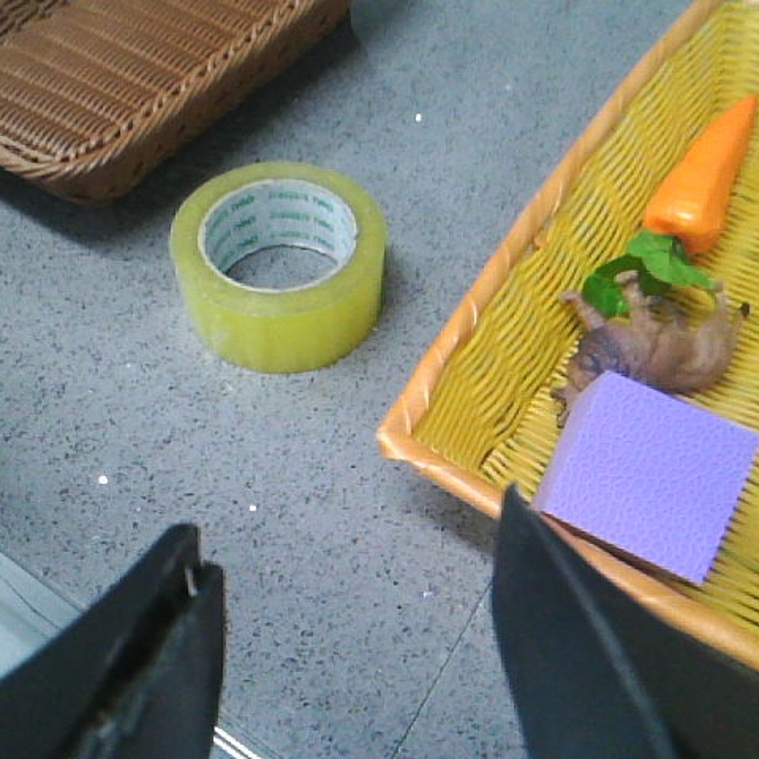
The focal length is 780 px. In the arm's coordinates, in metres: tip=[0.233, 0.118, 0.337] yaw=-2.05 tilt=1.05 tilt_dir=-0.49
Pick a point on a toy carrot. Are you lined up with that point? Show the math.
Toy carrot: at (704, 174)
Going straight down, the gripper lands: below the image
Error right in the image ≈ 0.197 m
Error up in the image ≈ 0.301 m
Image right, in the arm's axes = (cos(yaw), sin(yaw)) = (cos(-2.05), sin(-2.05)) = (-0.461, -0.887)
Image up, in the arm's axes = (-sin(yaw), cos(yaw)) = (0.887, -0.461)
Move = error right * image right + error up * image up = 0.197 * (-0.461, -0.887) + 0.301 * (0.887, -0.461) = (0.176, -0.314) m
New position = tip + move = (0.233, 0.118) + (0.176, -0.314) = (0.409, -0.196) m
Length of the move = sqrt(0.176^2 + (-0.314)^2) = 0.360 m
Lined up (within 0.02 m)? 0.360 >= 0.02, so no
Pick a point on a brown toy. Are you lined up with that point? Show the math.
Brown toy: at (652, 348)
Going straight down, the gripper lands: below the image
Error right in the image ≈ 0.142 m
Error up in the image ≈ 0.186 m
Image right, in the arm's axes = (cos(yaw), sin(yaw)) = (cos(-2.05), sin(-2.05)) = (-0.461, -0.887)
Image up, in the arm's axes = (-sin(yaw), cos(yaw)) = (0.887, -0.461)
Move = error right * image right + error up * image up = 0.142 * (-0.461, -0.887) + 0.186 * (0.887, -0.461) = (0.100, -0.212) m
New position = tip + move = (0.233, 0.118) + (0.100, -0.212) = (0.333, -0.094) m
Length of the move = sqrt(0.100^2 + (-0.212)^2) = 0.234 m
Lined up (within 0.02 m)? 0.234 >= 0.02, so no
